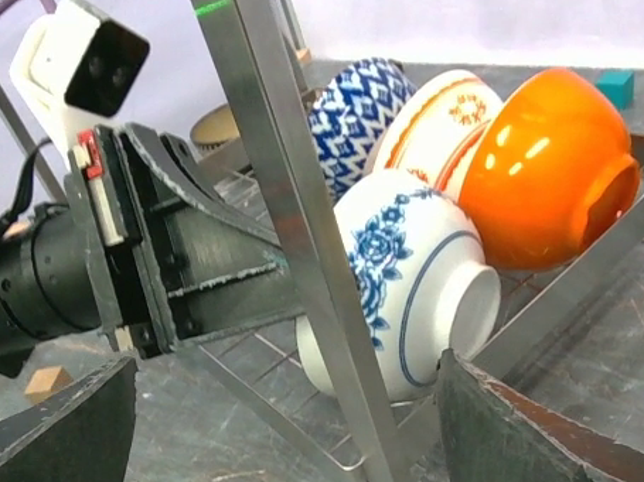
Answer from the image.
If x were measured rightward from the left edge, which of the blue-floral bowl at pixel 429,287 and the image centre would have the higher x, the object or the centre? The object.
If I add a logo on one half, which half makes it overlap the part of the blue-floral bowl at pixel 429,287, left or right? Right.
